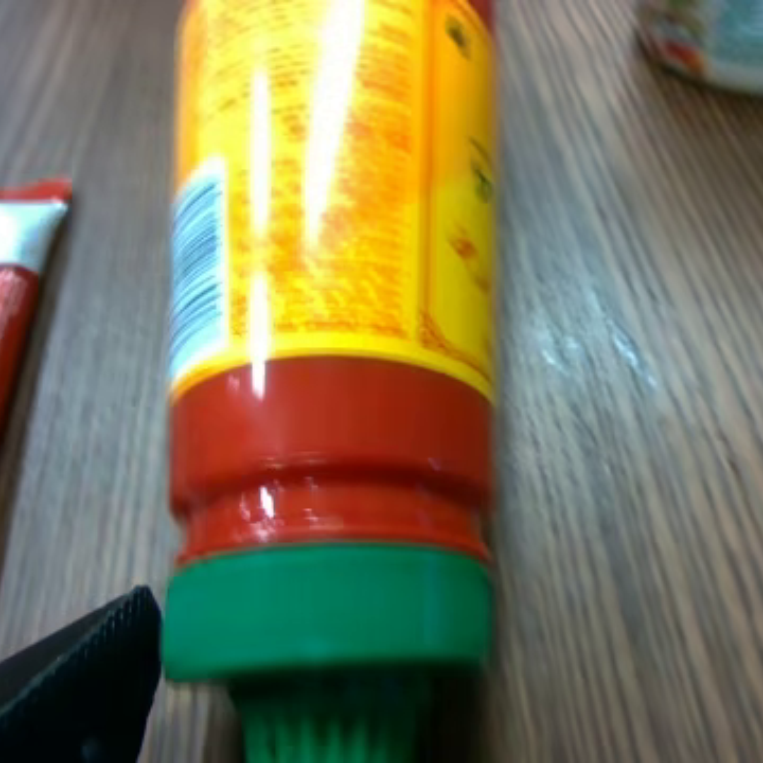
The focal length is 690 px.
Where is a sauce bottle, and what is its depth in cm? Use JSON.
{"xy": [331, 342], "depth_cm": 8.2}
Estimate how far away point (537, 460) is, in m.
0.121
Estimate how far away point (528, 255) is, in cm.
14.7
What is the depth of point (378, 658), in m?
0.073
